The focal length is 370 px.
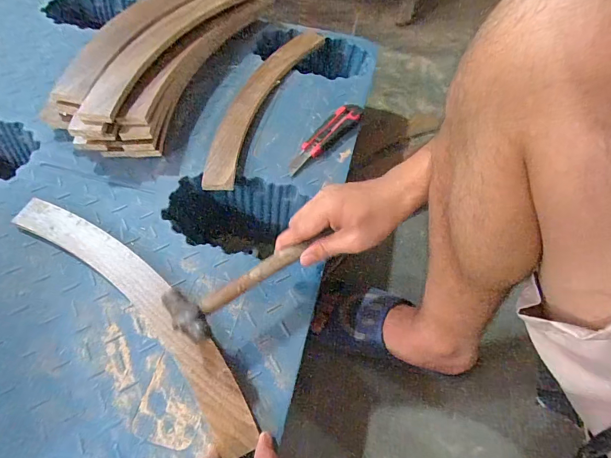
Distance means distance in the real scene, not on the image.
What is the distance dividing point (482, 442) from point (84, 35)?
3.294 feet

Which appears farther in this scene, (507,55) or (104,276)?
(104,276)

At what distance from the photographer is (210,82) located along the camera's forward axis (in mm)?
690

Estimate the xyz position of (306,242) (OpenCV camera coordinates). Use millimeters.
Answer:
(1, 16, 443)

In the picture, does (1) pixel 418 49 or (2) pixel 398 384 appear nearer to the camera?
(2) pixel 398 384

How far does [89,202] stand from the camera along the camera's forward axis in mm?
547

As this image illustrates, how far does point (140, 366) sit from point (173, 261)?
0.137 meters

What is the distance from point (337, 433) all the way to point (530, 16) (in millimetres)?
531

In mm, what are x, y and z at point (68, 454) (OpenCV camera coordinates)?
(-245, 232, 380)

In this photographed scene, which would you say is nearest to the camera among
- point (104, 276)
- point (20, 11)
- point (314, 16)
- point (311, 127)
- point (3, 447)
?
point (3, 447)

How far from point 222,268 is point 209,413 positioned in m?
0.179

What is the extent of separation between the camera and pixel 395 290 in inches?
24.94

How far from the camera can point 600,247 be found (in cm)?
25.3

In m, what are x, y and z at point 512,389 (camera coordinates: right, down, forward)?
(0.312, 0.243, 0.561)

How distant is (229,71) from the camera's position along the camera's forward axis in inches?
28.19

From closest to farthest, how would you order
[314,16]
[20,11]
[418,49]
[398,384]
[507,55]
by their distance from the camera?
[507,55]
[398,384]
[20,11]
[418,49]
[314,16]

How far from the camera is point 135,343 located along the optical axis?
0.441m

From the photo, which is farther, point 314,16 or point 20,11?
point 314,16

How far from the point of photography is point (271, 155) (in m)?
0.617

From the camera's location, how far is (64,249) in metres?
0.499

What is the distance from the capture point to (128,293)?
47.1 centimetres

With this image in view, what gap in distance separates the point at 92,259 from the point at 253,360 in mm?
253

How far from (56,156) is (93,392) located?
0.380 metres
